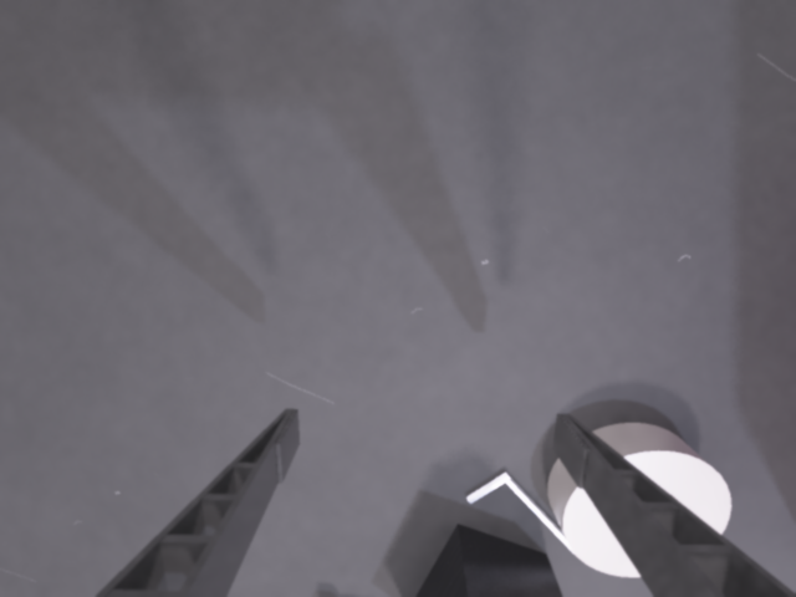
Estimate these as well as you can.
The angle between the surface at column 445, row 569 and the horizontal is 90 deg.
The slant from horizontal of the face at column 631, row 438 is 90 deg.
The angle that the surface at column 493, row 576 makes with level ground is 90 deg.
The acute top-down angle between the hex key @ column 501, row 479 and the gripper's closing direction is 48 deg.
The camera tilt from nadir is 17 deg.
